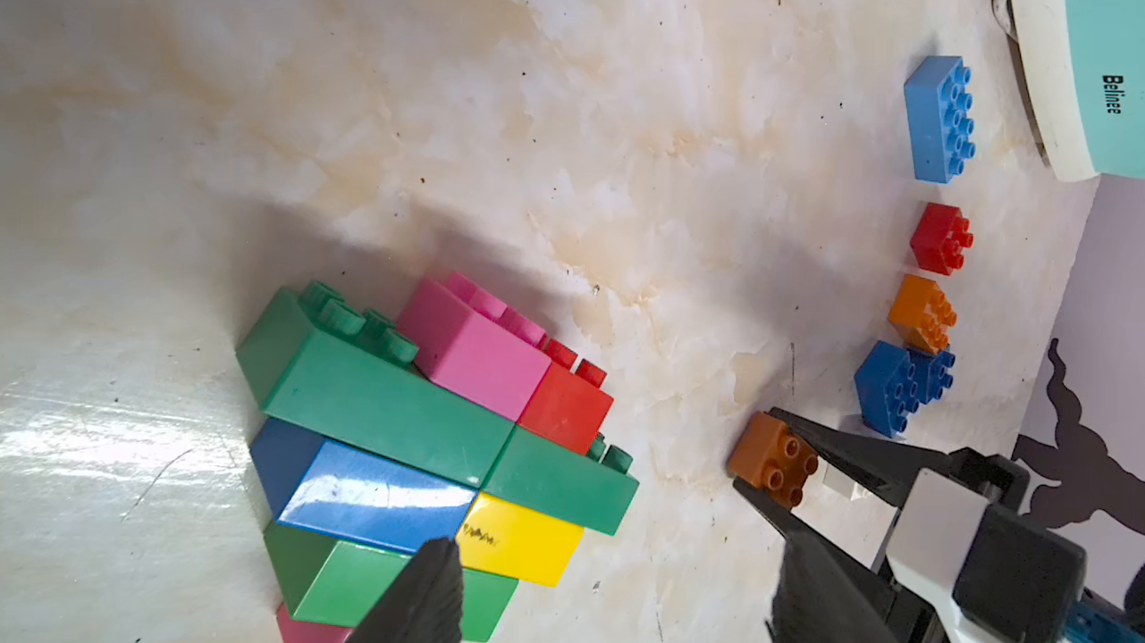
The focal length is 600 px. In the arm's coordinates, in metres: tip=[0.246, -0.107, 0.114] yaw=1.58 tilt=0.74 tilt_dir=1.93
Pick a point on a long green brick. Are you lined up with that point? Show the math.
Long green brick: pixel (323, 360)
Where the gripper would land if it went straight down: (426, 403)
Gap right in the picture ≈ -0.022 m
Gap up in the picture ≈ 0.017 m
Picture right, in the arm's axes = (cos(yaw), sin(yaw)) = (cos(1.58), sin(1.58)) = (-0.009, 1.000)
Picture up, in the arm's axes = (-sin(yaw), cos(yaw)) = (-1.000, -0.009)
Move = gap right × picture right + gap up × picture up = -0.022 × (-0.009, 1.000) + 0.017 × (-1.000, -0.009) = (-0.017, -0.022) m
Goal = tip + move = (0.246, -0.107) + (-0.017, -0.022) = (0.229, -0.129) m
Length of the move = √((-0.017)² + (-0.022)²) = 0.028 m
Lined up (within 0.02 m)? 0.028 ≥ 0.02, so no
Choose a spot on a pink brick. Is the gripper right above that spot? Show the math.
Pink brick: pixel (477, 341)
Where the gripper would land if it went straight down: (426, 403)
Gap right in the picture ≈ 0.014 m
Gap up in the picture ≈ 0.012 m
Picture right, in the arm's axes = (cos(yaw), sin(yaw)) = (cos(1.58), sin(1.58)) = (-0.009, 1.000)
Picture up, in the arm's axes = (-sin(yaw), cos(yaw)) = (-1.000, -0.009)
Move = gap right × picture right + gap up × picture up = 0.014 × (-0.009, 1.000) + 0.012 × (-1.000, -0.009) = (-0.012, 0.014) m
Goal = tip + move = (0.246, -0.107) + (-0.012, 0.014) = (0.234, -0.093) m
Length of the move = √((-0.012)² + 0.014²) = 0.018 m
Lined up (within 0.02 m)? 0.018 < 0.02, so yes
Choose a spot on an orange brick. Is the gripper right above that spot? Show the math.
Orange brick: pixel (776, 461)
Where the gripper would land if it went straight down: (426, 403)
Gap right in the picture ≈ 0.173 m
Gap up in the picture ≈ -0.095 m
Picture right, in the arm's axes = (cos(yaw), sin(yaw)) = (cos(1.58), sin(1.58)) = (-0.009, 1.000)
Picture up, in the arm's axes = (-sin(yaw), cos(yaw)) = (-1.000, -0.009)
Move = gap right × picture right + gap up × picture up = 0.173 × (-0.009, 1.000) + (-0.095) × (-1.000, -0.009) = (0.093, 0.174) m
Goal = tip + move = (0.246, -0.107) + (0.093, 0.174) = (0.339, 0.067) m
Length of the move = √(0.093² + 0.174²) = 0.197 m
Lined up (within 0.02 m)? 0.197 ≥ 0.02, so no
